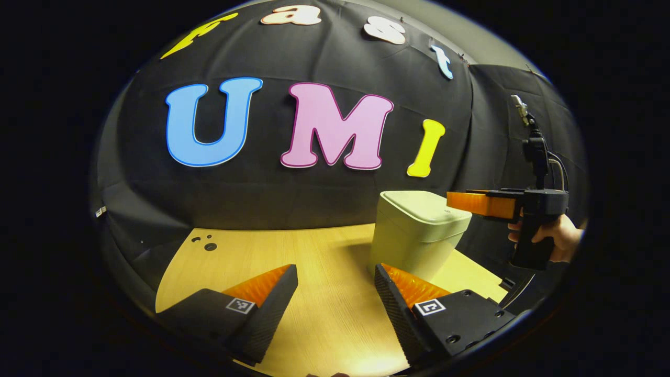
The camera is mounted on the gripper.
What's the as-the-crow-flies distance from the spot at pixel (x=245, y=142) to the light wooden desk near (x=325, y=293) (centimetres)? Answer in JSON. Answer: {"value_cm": 52.6}
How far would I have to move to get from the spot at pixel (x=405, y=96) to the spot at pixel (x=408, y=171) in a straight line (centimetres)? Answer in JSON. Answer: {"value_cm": 35.8}
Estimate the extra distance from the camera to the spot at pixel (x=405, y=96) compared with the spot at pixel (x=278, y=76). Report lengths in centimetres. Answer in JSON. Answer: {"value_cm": 15.5}
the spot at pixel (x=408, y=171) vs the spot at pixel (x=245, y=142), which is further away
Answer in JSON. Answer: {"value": "spot at pixel (x=408, y=171)"}
